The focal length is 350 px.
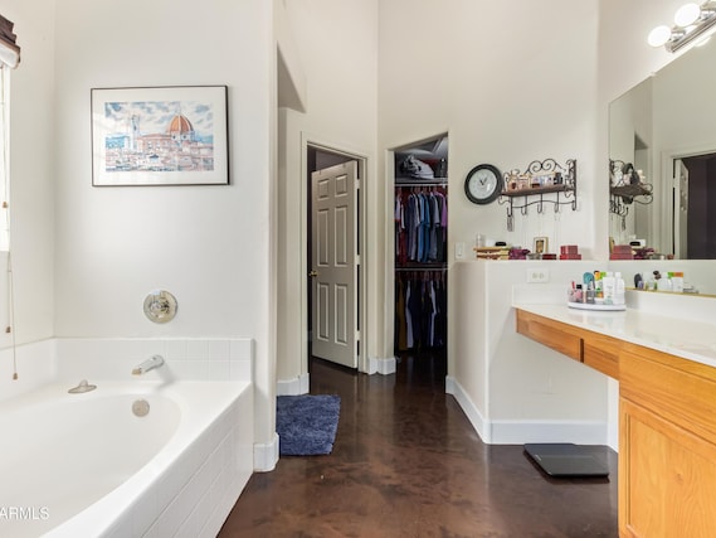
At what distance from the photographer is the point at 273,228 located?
1.85 metres

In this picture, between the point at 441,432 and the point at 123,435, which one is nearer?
the point at 123,435

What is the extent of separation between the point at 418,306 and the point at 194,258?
2.66 metres

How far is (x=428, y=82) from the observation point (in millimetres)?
2962

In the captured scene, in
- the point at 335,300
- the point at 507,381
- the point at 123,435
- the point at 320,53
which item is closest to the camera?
the point at 123,435

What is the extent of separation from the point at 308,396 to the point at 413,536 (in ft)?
5.16

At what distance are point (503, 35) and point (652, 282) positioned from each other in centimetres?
196

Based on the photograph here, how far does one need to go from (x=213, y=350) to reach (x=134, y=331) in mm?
429

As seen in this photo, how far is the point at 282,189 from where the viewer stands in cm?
286

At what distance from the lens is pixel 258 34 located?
1.78 metres

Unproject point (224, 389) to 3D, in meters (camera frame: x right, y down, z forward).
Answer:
(-0.62, 0.57, 1.64)

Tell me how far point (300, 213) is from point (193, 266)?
4.15ft

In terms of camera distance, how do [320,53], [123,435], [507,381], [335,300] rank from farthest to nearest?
[335,300] → [320,53] → [507,381] → [123,435]

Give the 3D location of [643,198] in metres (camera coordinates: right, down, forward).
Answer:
(1.47, -0.36, 1.78)

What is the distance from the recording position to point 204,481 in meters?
1.25

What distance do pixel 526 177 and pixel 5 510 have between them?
9.89 ft

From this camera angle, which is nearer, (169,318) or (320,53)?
(169,318)

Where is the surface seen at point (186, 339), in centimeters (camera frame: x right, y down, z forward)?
(-87, 36, 177)

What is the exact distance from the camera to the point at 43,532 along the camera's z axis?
4.22 feet

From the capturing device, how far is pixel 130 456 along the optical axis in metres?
1.52

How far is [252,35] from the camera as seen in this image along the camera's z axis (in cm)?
178

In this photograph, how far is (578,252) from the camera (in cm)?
217

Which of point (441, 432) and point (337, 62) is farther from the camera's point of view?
point (337, 62)
